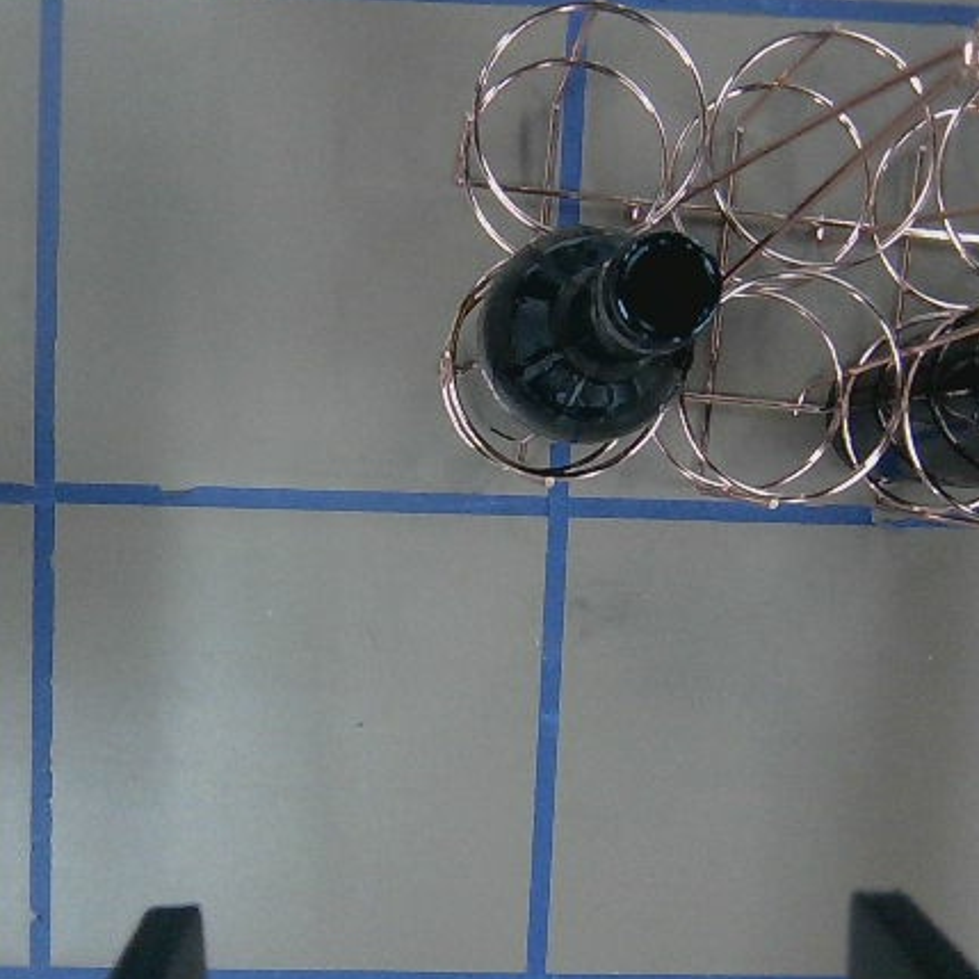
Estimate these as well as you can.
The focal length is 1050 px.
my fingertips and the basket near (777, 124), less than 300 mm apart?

Nope.

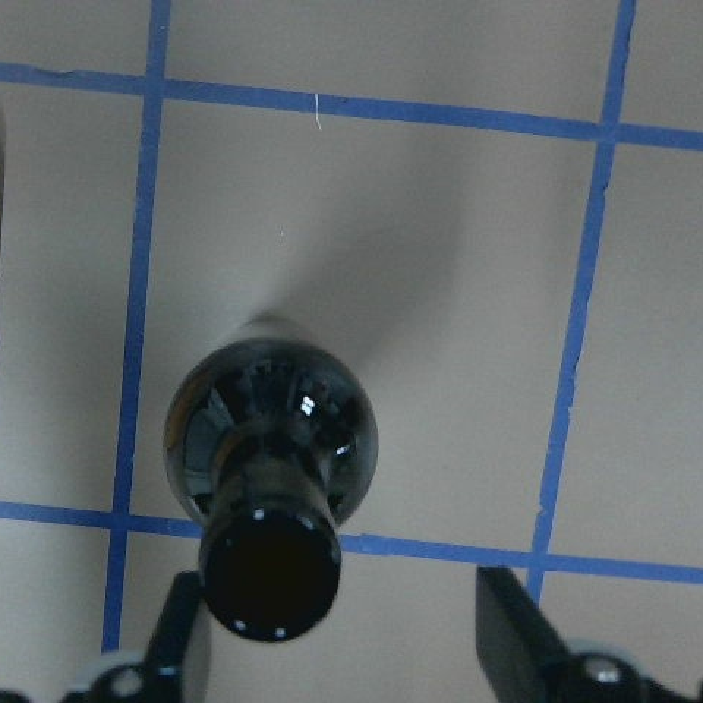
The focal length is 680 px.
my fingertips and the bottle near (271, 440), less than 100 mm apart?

Yep.

